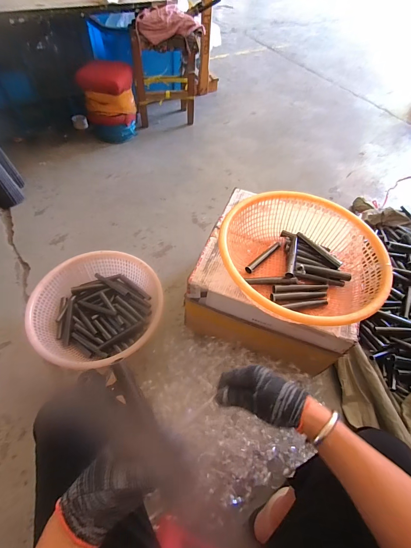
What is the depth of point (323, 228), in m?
0.65
